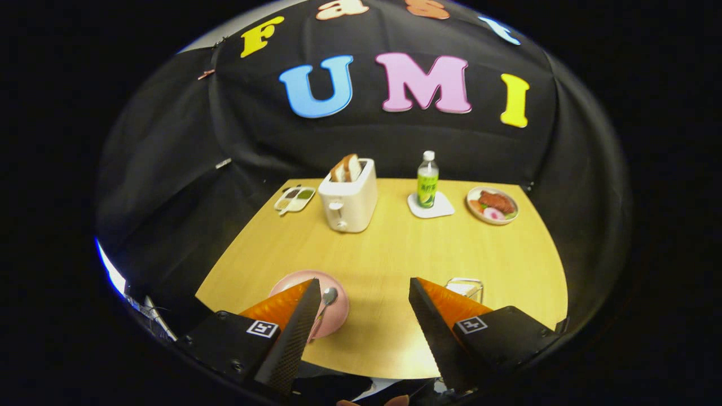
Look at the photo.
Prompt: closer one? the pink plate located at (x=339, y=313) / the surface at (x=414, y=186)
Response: The pink plate located at (x=339, y=313).

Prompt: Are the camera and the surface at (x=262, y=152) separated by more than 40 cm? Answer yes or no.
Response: Yes.

